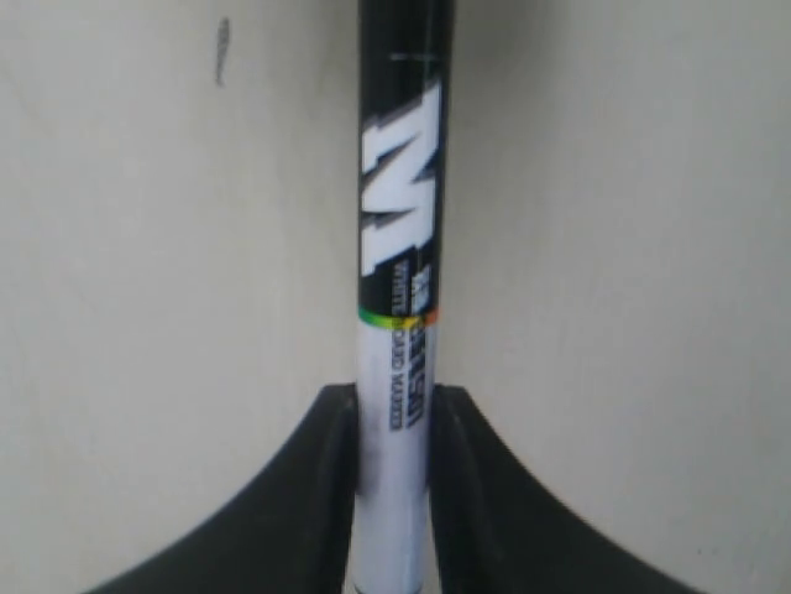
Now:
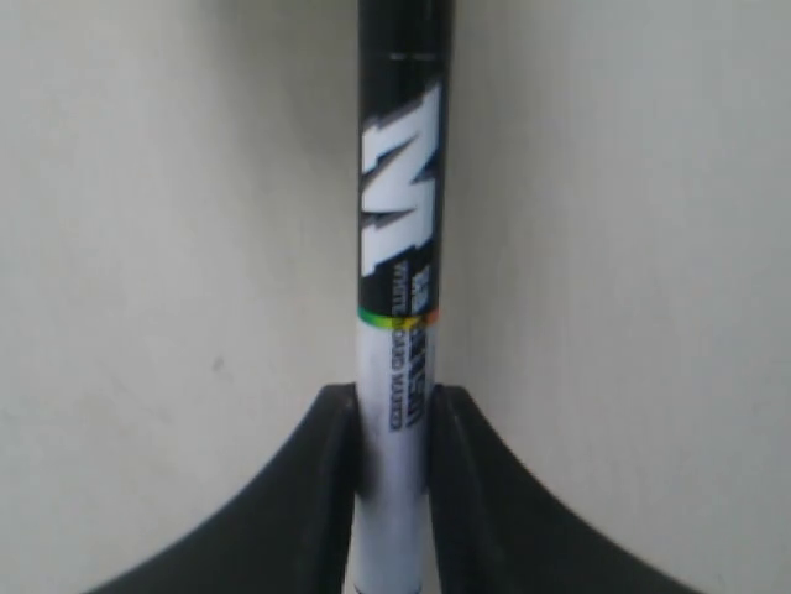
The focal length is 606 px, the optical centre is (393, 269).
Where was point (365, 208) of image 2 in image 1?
moved
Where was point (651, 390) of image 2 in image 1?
out of view
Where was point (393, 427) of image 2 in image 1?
moved
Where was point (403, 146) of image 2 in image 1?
moved
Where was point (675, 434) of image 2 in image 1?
out of view
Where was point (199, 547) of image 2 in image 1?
on the gripper
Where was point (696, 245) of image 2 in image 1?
out of view
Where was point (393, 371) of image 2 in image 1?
moved
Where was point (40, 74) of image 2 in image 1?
out of view
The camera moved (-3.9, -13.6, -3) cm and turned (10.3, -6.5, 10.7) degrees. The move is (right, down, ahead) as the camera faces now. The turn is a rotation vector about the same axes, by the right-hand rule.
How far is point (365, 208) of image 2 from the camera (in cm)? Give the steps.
Match in image 1: it moved, so can't triangulate
Depth ≈ 9.0 cm
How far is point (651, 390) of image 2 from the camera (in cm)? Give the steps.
Match in image 1: out of view, so can't triangulate
Depth ≈ 13.9 cm
